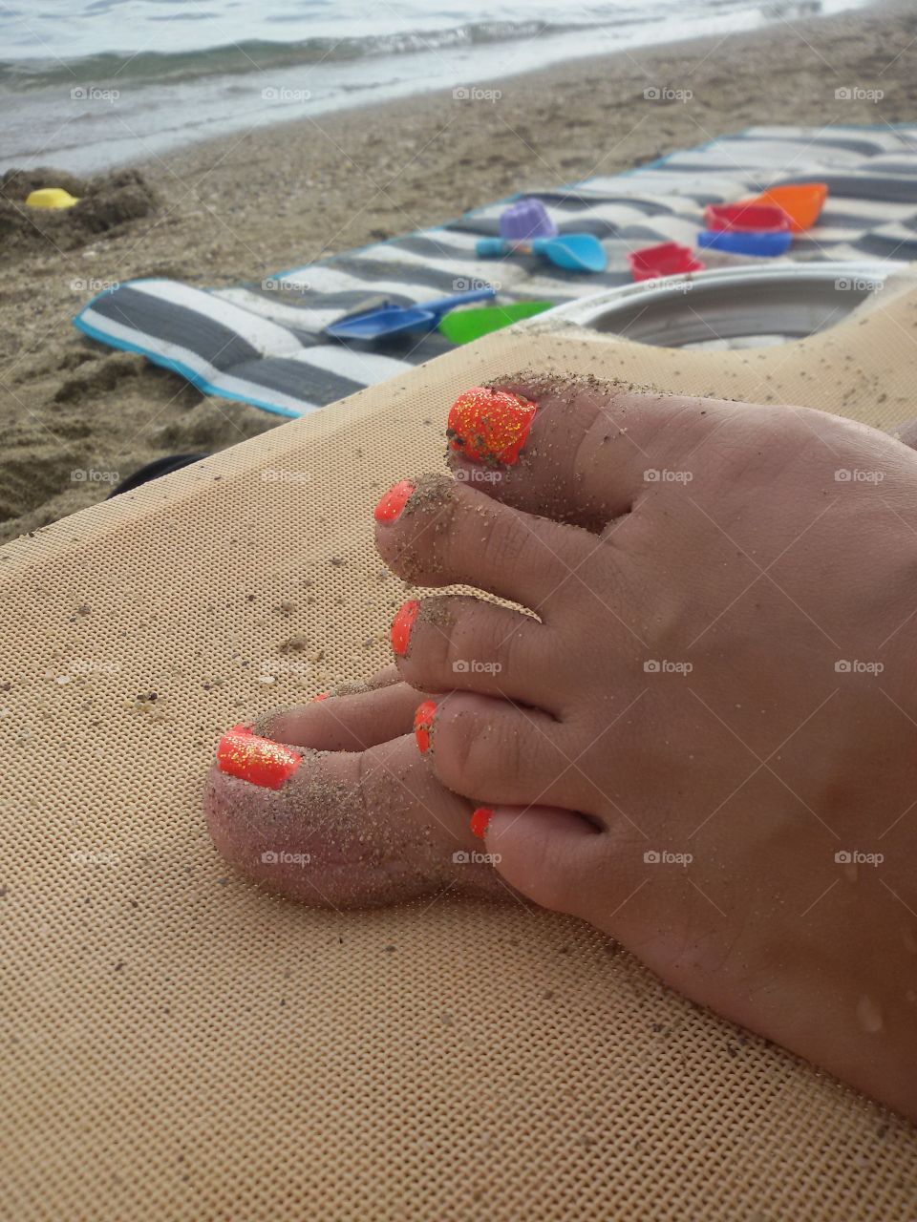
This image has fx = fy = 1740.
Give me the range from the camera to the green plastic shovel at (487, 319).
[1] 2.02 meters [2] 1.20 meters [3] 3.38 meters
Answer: 1
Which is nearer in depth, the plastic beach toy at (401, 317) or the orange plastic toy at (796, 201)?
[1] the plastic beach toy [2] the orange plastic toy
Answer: 1
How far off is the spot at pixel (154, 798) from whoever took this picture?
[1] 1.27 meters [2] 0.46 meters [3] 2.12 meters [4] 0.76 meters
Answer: 1
